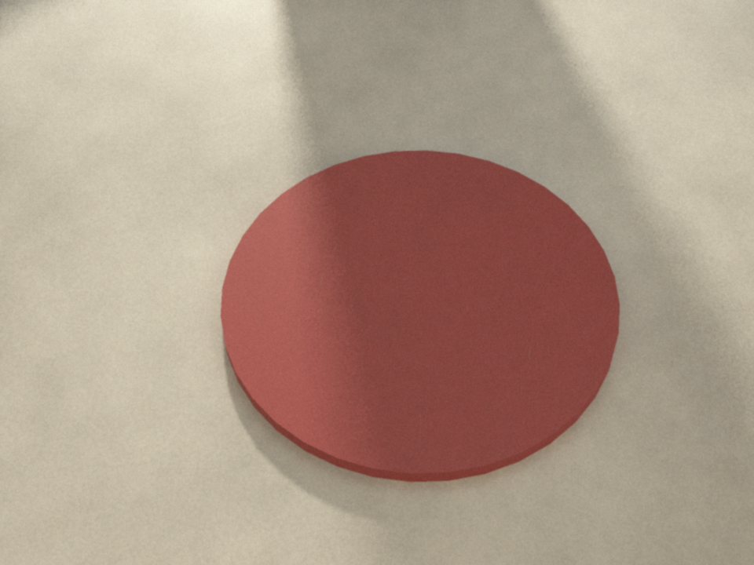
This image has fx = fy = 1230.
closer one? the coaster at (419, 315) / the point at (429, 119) Comparing the coaster at (419, 315) with the point at (429, 119), the nearer to the camera is the coaster at (419, 315).
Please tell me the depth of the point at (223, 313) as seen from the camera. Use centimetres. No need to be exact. From the lens, the point at (223, 313) is about 29 cm away.
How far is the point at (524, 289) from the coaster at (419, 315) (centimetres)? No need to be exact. The direct distance between the point at (524, 289) and the coaster at (419, 315) works out to 3 cm.
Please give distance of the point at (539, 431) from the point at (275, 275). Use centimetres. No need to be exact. Going straight from the point at (539, 431) to the point at (275, 275) covers 7 cm.
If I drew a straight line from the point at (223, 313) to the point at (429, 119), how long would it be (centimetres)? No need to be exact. The Euclidean distance from the point at (223, 313) to the point at (429, 119) measures 8 cm.
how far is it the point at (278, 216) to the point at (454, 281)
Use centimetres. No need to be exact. Between the point at (278, 216) and the point at (454, 281), the distance is 5 cm.
